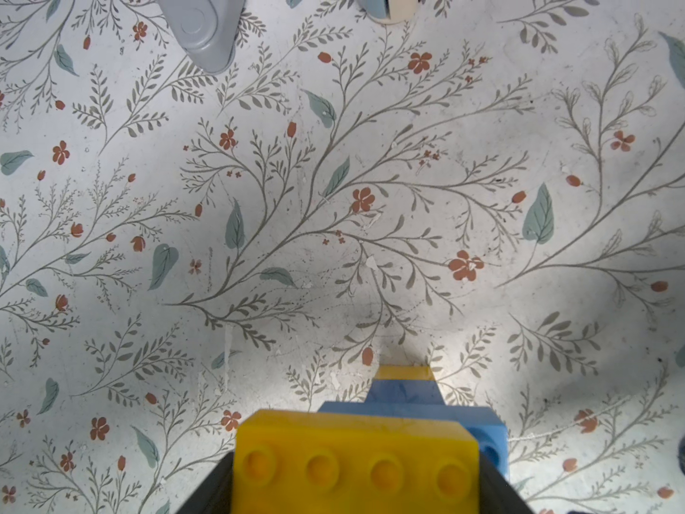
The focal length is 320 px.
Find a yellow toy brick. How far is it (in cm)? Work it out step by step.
Pixel: (356, 491)
Endpoints: (233, 485), (477, 499)
Size in the image = √((477 − 233)² + (499 − 485)²) = 244 px
Real size ≈ 5.9 cm
Distance from the camera = focal length × real size / size in the image = 320 × 5.9 / 244 = 7.7 cm
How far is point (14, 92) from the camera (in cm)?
26.2
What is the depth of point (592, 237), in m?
0.185
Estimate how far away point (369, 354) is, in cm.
20.4
